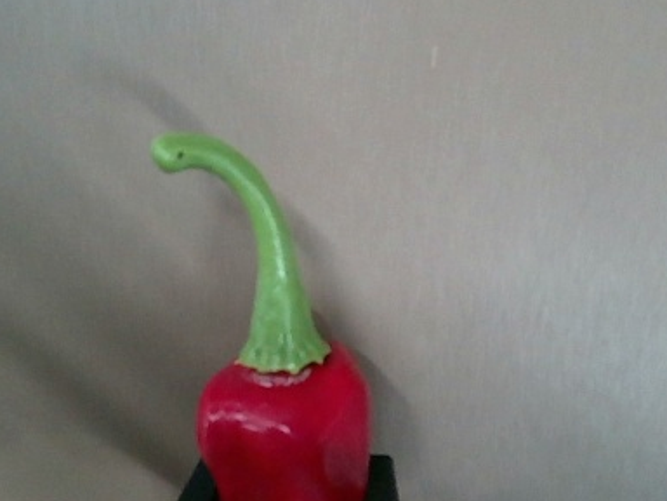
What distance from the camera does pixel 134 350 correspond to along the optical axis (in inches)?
6.06

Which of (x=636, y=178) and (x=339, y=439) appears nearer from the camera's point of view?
(x=339, y=439)

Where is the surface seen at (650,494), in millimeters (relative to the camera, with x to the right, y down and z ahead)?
(77, 59, 161)

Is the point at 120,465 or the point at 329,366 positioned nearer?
the point at 329,366

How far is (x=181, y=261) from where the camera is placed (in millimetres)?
151

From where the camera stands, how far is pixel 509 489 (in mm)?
160

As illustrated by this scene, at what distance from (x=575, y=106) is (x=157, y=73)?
0.092m

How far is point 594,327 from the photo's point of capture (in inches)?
6.10

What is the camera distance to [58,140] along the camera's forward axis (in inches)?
5.81

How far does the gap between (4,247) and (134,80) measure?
48mm

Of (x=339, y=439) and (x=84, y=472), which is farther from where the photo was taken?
(x=84, y=472)

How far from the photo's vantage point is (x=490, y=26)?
14.6cm

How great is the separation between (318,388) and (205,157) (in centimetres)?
5.3

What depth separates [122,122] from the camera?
0.147m

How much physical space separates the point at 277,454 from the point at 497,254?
6.6 centimetres

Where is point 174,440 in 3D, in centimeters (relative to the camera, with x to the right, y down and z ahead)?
(-3.7, 4.5, 15.7)

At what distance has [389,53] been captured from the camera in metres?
0.146
